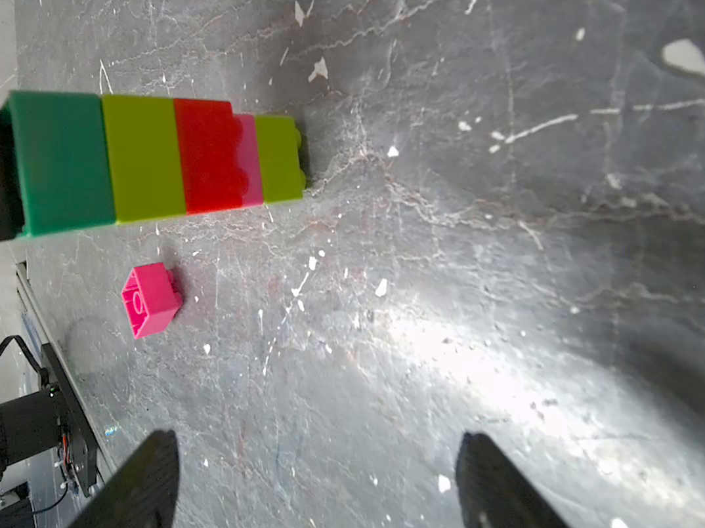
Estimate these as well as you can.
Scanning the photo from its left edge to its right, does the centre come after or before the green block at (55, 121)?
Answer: after
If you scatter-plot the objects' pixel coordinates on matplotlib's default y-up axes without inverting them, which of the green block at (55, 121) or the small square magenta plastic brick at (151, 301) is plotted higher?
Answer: the small square magenta plastic brick
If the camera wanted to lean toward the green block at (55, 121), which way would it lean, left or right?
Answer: left
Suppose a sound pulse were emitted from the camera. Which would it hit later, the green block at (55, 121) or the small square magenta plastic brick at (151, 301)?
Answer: the small square magenta plastic brick
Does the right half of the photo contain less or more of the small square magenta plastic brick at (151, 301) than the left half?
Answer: less
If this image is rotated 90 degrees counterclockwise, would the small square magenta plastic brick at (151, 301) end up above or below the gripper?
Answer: below
